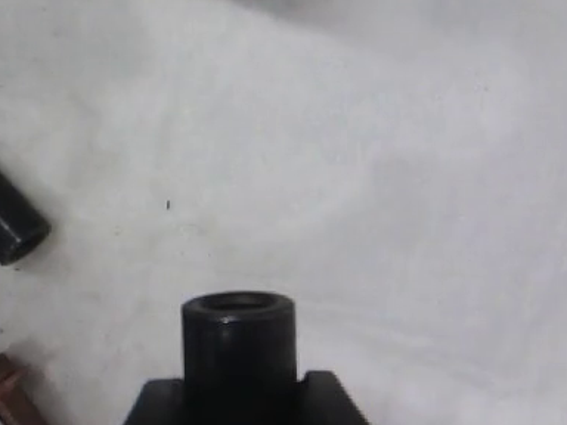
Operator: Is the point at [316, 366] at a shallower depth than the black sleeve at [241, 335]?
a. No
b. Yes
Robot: a
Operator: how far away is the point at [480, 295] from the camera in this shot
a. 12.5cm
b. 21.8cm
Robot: b
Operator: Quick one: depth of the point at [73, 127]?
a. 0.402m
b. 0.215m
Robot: b
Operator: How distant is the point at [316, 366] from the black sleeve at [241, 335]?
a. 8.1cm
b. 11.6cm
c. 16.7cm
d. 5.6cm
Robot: b
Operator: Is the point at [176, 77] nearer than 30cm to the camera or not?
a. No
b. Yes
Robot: b
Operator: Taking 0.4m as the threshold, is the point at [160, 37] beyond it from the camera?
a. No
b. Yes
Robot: a
